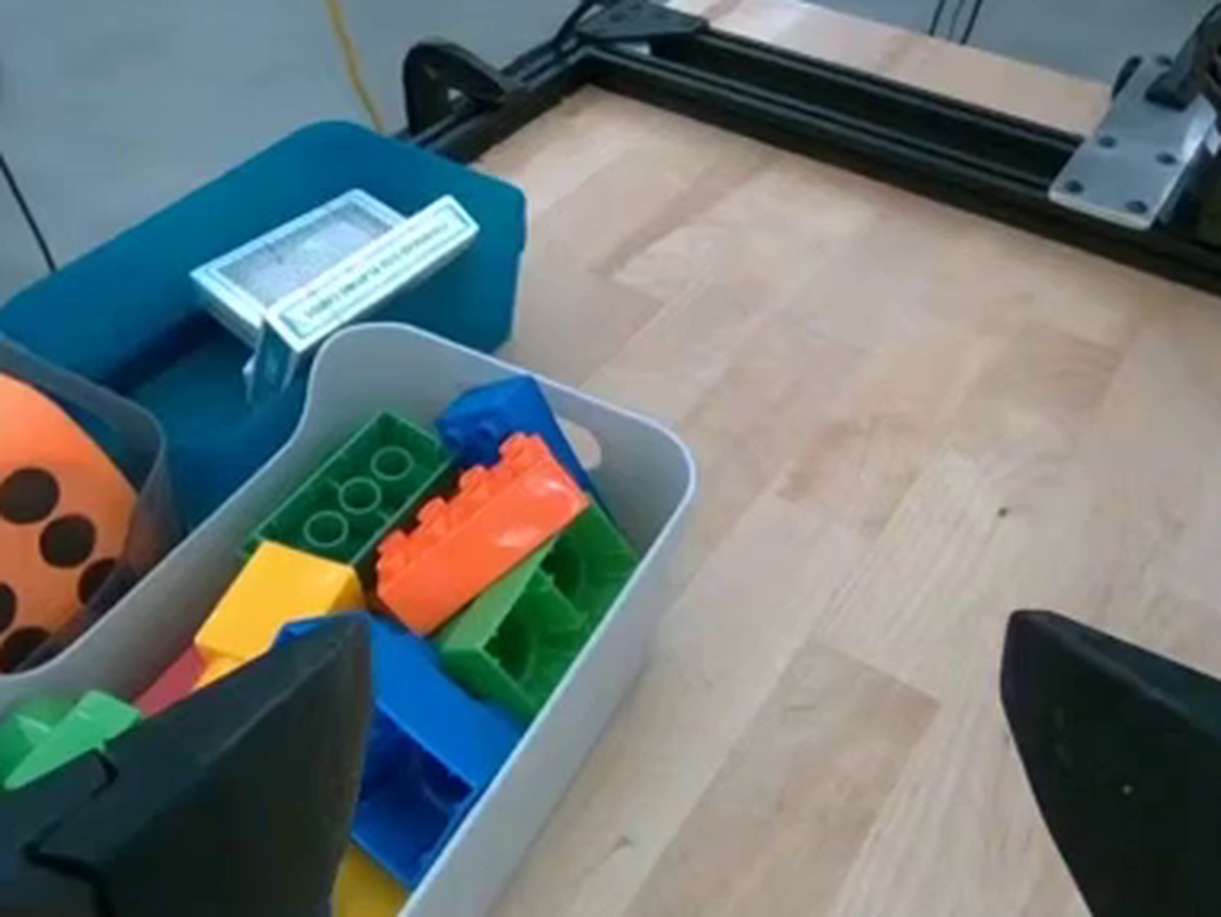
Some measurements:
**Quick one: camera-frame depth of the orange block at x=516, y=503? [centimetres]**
About 29.4 cm

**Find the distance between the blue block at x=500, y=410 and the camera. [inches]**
About 12.8 in

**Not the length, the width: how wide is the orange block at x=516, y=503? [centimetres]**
About 2.8 cm

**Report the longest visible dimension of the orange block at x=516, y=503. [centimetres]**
About 6.4 cm

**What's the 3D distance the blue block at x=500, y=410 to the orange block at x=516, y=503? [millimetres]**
About 42 mm

